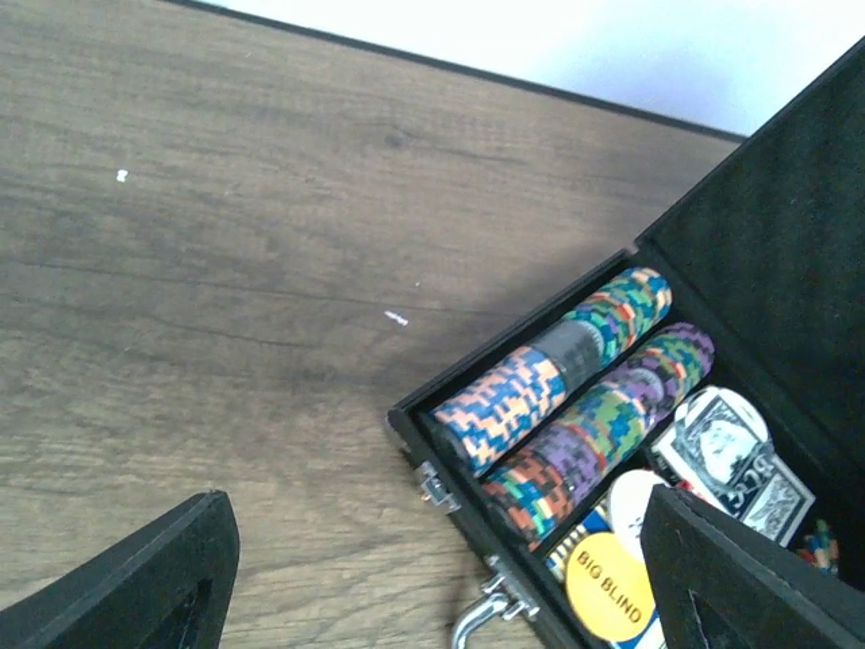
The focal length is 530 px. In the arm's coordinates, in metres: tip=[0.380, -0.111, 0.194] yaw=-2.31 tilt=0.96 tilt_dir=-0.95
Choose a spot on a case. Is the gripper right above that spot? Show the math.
Case: pixel (758, 253)
Spot straight below the gripper: (331, 580)
Error right in the image: about 0.233 m
Error up in the image: about 0.175 m
Image right, in the arm's axes = (cos(yaw), sin(yaw)) = (cos(-2.31), sin(-2.31)) = (-0.674, -0.739)
Image up, in the arm's axes = (-sin(yaw), cos(yaw)) = (0.739, -0.674)
Move = error right * image right + error up * image up = 0.233 * (-0.674, -0.739) + 0.175 * (0.739, -0.674) = (-0.028, -0.290) m
Goal = tip + move = (0.380, -0.111) + (-0.028, -0.290) = (0.352, -0.401) m
Distance to move = sqrt((-0.028)^2 + (-0.290)^2) = 0.291 m
Lined up (within 0.02 m)? 0.291 >= 0.02, so no
